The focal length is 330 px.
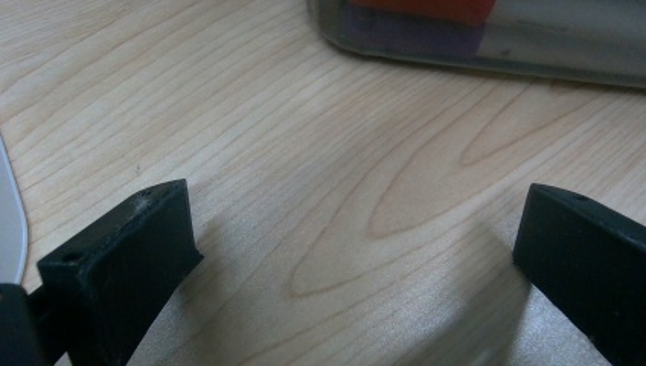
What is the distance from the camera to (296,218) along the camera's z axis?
102 mm

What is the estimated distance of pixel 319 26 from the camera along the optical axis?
0.131 m

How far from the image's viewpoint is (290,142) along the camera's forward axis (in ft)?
0.372

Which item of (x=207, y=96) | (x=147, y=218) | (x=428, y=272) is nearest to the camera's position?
(x=147, y=218)

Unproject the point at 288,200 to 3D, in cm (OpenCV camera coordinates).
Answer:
(-1.1, 0.5, 10.5)

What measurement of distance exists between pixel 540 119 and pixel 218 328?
12.6 centimetres

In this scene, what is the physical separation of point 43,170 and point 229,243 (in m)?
0.069

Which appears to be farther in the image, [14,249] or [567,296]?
[14,249]

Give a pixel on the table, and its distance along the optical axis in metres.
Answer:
[305,153], 0.111 metres

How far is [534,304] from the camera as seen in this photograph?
92 mm

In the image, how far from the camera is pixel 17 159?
0.362 feet

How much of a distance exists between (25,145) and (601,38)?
195 mm

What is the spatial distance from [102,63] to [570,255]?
0.162 metres

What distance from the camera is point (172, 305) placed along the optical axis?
0.091 metres

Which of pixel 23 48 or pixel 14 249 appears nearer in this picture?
pixel 14 249

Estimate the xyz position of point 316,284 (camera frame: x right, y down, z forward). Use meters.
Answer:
(-0.002, 0.029, 0.094)

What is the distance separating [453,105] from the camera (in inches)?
4.72

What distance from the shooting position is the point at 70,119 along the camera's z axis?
0.384ft
